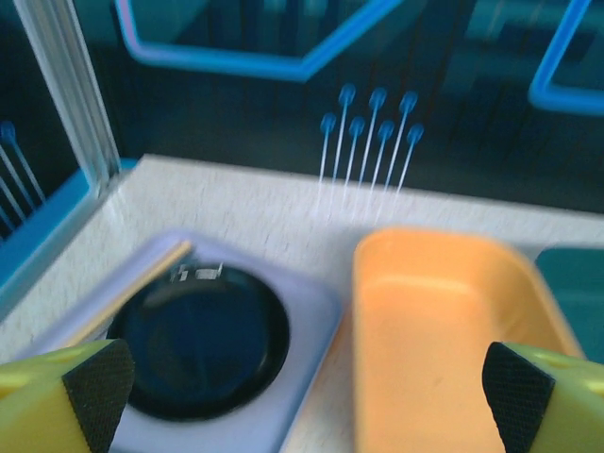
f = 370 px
- How distant is the orange tub at <444, 330> from the gripper fingertips (inches)? Digits only.
= 11.3
- How far should the end effector advance along its axis to be level with the wooden stick at <132, 293> (inches)? Digits only.
= 7.8
- Which one's closer to the fingers, the dark teal tub at <575, 283> or the black dish at <198, 344>?
= black dish
- Report fingertip-to-lavender tray at <311, 322> range. Give it in inches. Digits only.
= 10.0
- Which way should I jog the tool to line it up with the wooden stick at <132, 293>, left or right?
= left
